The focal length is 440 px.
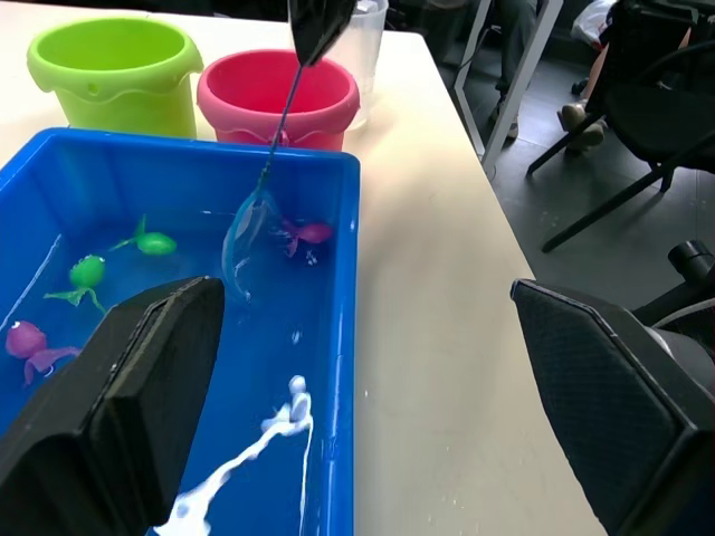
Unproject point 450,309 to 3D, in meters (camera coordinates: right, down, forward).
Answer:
(0.059, 0.025, 0.275)

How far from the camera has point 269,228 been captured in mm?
271

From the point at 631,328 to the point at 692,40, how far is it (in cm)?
161.9

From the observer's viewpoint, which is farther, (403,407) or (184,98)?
(184,98)

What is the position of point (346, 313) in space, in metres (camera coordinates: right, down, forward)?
(-0.004, 0.018, 0.180)

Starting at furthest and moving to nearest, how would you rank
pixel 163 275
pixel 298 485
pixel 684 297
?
pixel 684 297
pixel 163 275
pixel 298 485

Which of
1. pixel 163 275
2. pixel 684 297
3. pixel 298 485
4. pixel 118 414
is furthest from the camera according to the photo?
pixel 684 297

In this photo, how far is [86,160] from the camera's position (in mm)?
251

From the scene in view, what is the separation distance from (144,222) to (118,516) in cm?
24.7

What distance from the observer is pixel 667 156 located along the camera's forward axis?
101.3 cm

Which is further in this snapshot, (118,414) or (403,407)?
(403,407)

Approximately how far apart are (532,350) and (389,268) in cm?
20.7

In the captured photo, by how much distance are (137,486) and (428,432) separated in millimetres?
173

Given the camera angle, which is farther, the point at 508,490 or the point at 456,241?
the point at 456,241

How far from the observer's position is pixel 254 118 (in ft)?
0.84

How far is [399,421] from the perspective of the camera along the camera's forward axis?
0.705 ft

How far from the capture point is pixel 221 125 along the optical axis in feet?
0.88

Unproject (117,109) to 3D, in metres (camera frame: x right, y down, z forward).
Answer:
(-0.158, -0.106, 0.287)

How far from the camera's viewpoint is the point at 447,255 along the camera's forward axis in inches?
12.47

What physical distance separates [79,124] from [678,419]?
1.171ft

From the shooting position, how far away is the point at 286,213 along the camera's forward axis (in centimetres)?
26.8

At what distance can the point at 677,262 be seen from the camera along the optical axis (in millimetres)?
457
